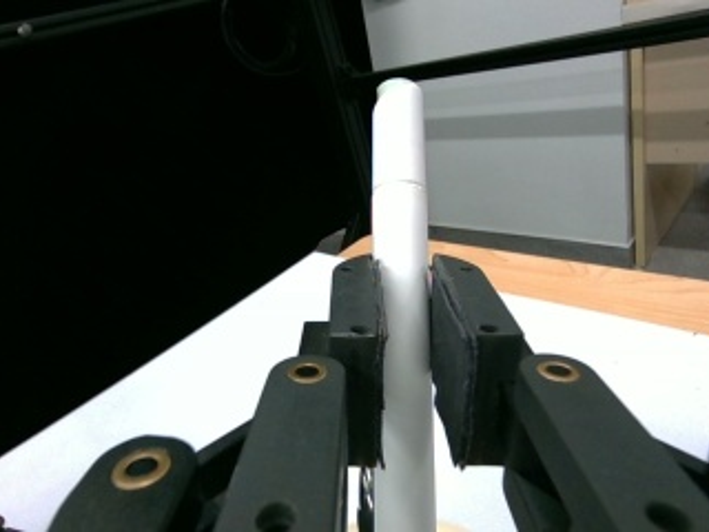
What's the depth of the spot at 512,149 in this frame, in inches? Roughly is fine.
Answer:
Around 58 inches
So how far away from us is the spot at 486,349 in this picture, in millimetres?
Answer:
Around 71 millimetres
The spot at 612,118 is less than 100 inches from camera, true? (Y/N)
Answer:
Y
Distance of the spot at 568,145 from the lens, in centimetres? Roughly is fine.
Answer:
Around 136 centimetres
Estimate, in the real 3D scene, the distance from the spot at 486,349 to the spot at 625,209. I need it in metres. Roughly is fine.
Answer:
Around 1.50 metres
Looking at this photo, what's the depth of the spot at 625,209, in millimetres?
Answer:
Around 1359 millimetres
